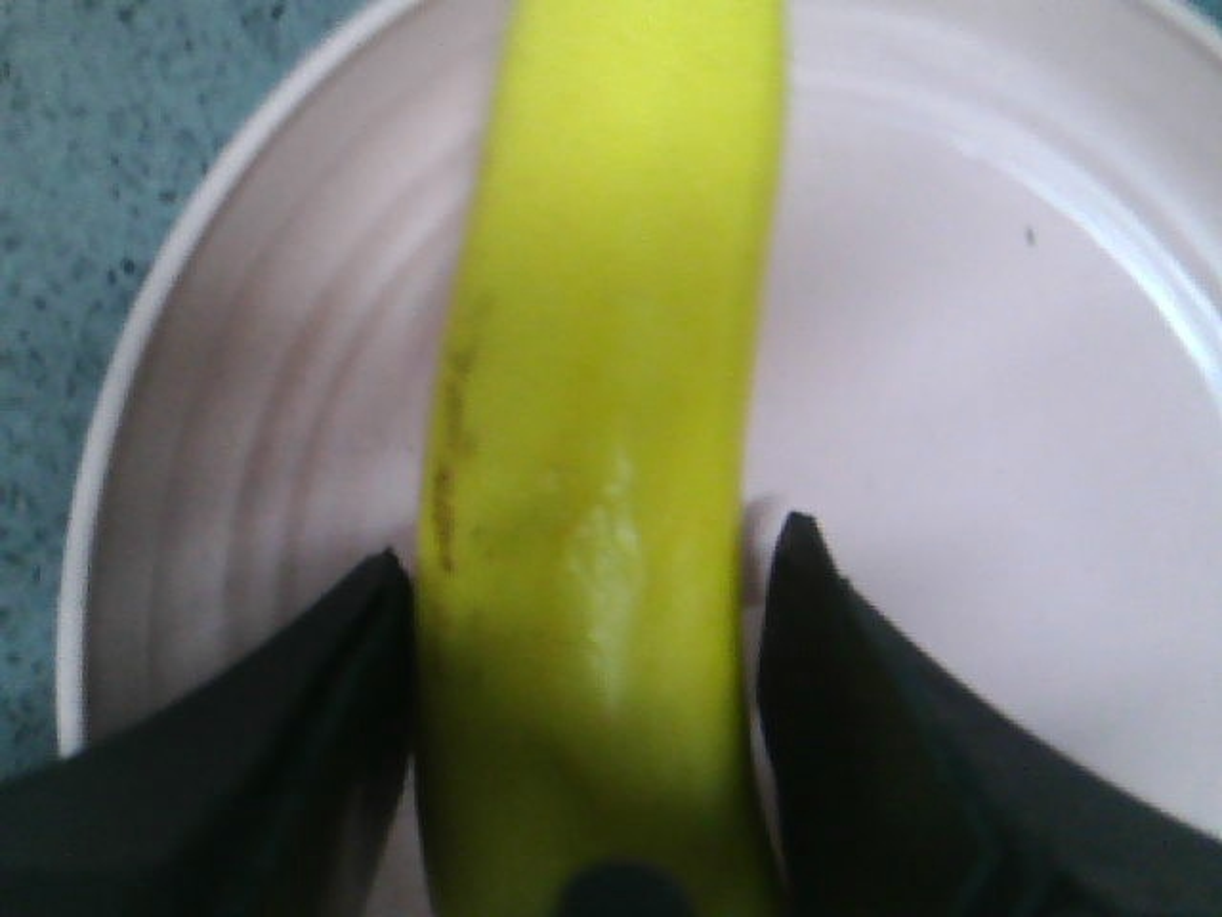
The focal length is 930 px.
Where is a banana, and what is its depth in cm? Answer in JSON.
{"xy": [583, 717], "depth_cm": 10.1}
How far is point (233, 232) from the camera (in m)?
0.124
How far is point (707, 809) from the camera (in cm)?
10.5
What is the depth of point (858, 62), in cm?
15.1
